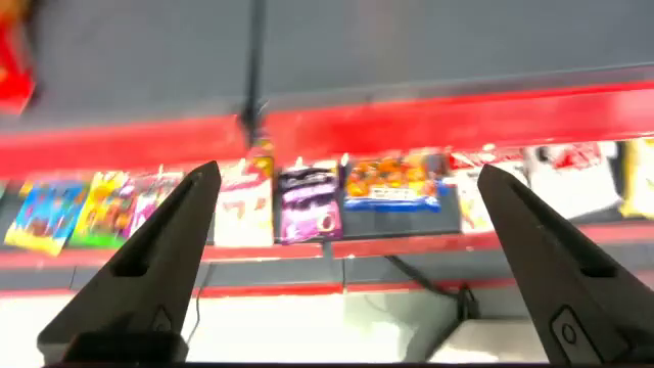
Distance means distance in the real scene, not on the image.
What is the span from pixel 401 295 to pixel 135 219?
73.4 cm

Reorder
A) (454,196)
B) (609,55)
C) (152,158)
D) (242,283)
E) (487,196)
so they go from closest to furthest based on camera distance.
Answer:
(487,196) < (609,55) < (152,158) < (454,196) < (242,283)

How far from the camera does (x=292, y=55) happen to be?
8.79 inches

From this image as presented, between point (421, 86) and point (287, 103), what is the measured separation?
8.2cm

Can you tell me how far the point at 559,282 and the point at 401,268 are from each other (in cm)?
89.3

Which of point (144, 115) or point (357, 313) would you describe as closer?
point (144, 115)

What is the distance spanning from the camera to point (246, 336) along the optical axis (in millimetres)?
1035

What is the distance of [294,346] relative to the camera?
101.5 centimetres

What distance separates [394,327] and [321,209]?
578 mm

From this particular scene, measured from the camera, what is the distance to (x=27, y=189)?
68.7 centimetres

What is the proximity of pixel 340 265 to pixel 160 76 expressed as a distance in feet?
2.650

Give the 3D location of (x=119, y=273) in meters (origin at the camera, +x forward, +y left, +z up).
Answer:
(0.081, 0.050, -0.020)

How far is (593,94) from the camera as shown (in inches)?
7.61

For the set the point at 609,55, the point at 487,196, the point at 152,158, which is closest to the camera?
the point at 487,196

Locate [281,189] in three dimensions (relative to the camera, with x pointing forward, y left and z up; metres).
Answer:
(0.620, 0.083, 0.005)

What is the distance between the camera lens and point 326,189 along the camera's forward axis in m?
0.604

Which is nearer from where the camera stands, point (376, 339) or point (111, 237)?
point (111, 237)

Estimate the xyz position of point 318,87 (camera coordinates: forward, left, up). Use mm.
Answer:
(210, 5, 66)

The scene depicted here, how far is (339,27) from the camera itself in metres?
0.228

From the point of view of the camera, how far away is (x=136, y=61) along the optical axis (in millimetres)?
242

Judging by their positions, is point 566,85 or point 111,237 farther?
point 111,237

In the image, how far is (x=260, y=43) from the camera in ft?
0.761

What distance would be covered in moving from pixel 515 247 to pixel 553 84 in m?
0.140
